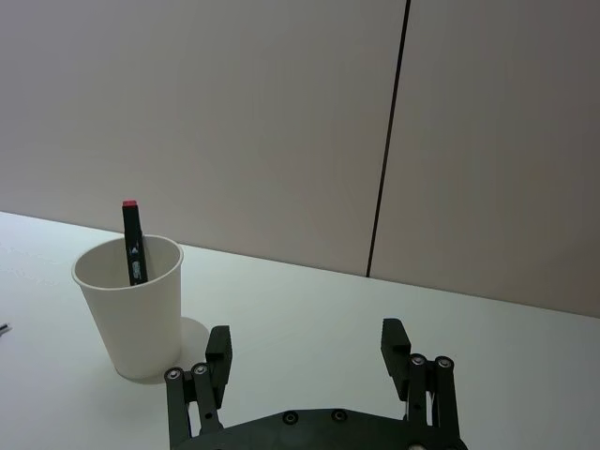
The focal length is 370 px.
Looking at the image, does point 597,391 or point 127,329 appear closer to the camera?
point 127,329

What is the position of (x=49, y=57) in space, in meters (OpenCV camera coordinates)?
(-0.328, -0.222, 0.484)

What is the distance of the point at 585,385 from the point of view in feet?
1.180

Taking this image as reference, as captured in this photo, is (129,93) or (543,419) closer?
(543,419)

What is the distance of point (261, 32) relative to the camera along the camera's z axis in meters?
0.406

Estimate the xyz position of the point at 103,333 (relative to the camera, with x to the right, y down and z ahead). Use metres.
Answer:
(-0.167, 0.093, 0.317)

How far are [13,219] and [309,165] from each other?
0.510 metres

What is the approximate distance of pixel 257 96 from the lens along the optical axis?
43.9 cm

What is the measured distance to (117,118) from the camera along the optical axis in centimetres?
50.0

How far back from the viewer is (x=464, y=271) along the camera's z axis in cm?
46.7

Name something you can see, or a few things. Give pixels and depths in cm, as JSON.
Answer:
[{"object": "red cap", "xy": [130, 203], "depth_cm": 34.2}, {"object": "pen holder", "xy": [132, 314], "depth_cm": 29.7}]

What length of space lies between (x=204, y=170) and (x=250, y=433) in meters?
0.439

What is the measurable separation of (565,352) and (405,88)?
1.094 ft

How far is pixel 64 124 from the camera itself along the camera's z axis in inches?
20.68

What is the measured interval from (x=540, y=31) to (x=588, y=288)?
0.296m

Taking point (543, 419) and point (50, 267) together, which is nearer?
point (543, 419)

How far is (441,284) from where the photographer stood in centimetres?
48.4

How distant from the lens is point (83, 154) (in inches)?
21.28
